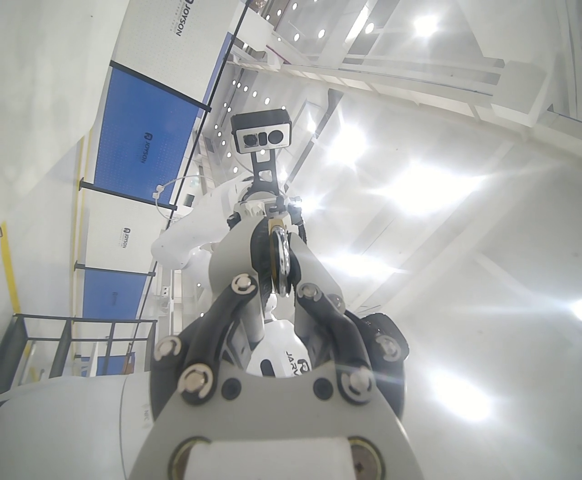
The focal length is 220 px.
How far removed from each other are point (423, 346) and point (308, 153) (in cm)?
513.9

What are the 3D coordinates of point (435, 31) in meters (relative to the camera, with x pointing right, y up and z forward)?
(2.797, 3.796, 3.563)

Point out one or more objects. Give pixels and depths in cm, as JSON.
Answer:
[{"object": "padlock", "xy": [276, 254], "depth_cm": 11.4}]

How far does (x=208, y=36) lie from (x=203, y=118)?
2.762 feet

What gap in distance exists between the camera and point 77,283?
344.1 cm

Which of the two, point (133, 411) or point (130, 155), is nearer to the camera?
point (133, 411)

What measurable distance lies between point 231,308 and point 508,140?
17.048 feet

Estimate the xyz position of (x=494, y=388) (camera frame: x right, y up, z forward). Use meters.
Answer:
(3.247, -2.288, 2.989)

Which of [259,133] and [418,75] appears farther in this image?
[418,75]

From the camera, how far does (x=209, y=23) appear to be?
6.834 feet

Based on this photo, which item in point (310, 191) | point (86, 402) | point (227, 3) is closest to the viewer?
point (86, 402)

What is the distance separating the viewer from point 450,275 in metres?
3.823

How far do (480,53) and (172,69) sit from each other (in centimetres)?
473.3

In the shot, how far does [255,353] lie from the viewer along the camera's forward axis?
18.54 inches

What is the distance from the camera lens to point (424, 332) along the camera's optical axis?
397.7 centimetres

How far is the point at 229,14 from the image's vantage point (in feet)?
6.825

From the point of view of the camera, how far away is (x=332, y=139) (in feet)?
17.803

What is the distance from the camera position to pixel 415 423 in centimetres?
363.1
